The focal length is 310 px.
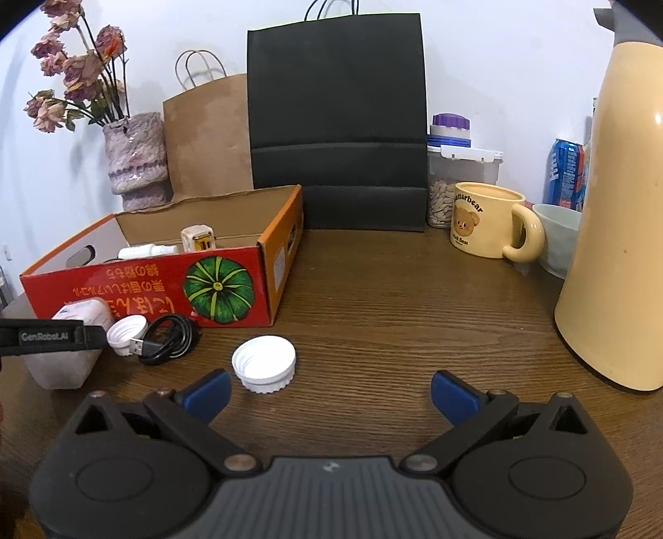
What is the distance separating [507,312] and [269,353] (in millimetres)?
203

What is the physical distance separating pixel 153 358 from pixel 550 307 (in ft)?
1.139

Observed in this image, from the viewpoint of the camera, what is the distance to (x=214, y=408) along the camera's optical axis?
0.110m

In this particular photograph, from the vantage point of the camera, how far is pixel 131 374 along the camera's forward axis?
196 mm

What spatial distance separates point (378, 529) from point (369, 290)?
0.829 feet

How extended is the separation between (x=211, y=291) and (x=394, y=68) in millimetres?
351

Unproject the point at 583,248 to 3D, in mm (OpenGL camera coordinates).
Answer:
(191, 38, -175)

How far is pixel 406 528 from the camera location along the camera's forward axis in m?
0.039

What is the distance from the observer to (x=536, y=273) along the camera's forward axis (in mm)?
302

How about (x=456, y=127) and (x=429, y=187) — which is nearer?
(x=456, y=127)

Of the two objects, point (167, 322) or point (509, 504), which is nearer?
point (509, 504)

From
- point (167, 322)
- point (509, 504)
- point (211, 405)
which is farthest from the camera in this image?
point (167, 322)

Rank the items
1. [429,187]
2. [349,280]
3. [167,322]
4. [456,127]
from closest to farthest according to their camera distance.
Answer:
[167,322], [349,280], [456,127], [429,187]

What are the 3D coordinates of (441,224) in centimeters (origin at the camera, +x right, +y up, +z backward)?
(15.9, 10.9, -42.5)

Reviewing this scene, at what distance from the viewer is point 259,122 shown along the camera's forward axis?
15.10 inches

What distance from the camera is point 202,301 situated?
0.748 feet

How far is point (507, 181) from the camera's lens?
0.462m

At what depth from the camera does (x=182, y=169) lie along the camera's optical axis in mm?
493

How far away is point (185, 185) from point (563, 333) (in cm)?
61.2

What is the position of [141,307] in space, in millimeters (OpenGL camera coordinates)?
(-168, -7, -232)

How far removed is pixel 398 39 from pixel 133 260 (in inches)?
15.74

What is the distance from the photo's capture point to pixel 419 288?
285 mm

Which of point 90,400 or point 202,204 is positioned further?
point 202,204
